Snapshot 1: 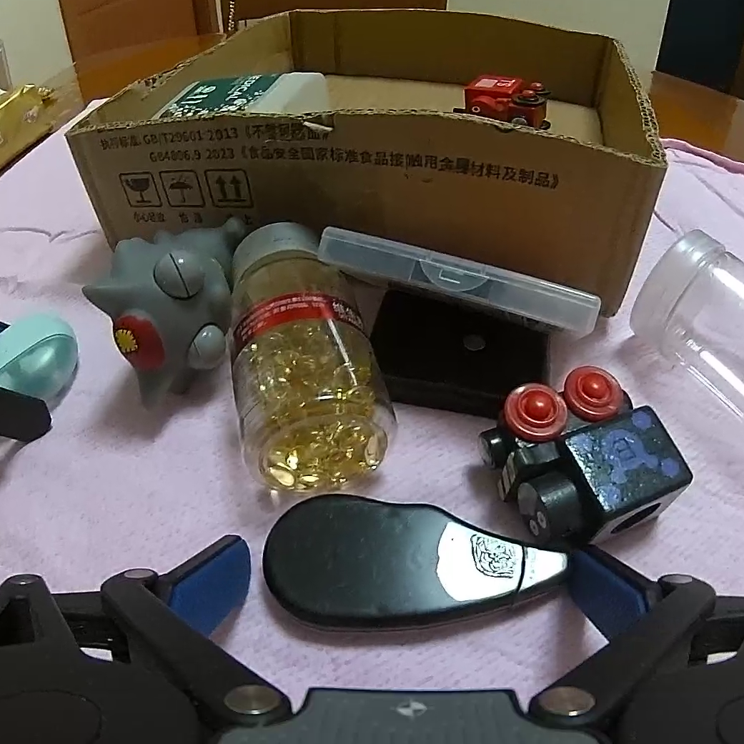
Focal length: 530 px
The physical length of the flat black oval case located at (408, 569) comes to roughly 8.0cm.
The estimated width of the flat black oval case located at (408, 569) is 3.4cm.
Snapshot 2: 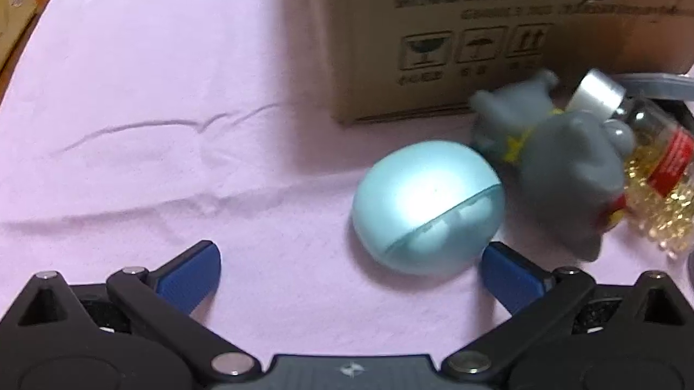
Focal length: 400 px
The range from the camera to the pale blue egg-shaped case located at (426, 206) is 13.0cm.
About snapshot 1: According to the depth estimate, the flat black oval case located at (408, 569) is 13.8cm from the camera.
